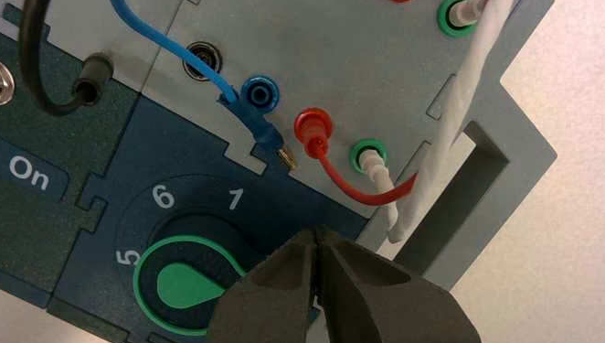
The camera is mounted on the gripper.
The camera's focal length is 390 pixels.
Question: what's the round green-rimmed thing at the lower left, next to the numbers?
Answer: a rotary dial knob

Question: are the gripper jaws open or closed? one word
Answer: closed

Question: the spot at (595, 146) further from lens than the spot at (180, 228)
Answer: Yes

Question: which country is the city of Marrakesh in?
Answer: Morocco

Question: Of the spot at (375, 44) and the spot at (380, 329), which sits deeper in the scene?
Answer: The spot at (375, 44)

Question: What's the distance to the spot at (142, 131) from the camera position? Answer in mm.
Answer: About 143 mm

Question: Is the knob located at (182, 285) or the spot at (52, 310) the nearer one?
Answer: The knob located at (182, 285)

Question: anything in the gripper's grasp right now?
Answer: no, nothing

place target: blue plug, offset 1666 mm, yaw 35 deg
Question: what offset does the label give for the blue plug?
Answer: 1666 mm

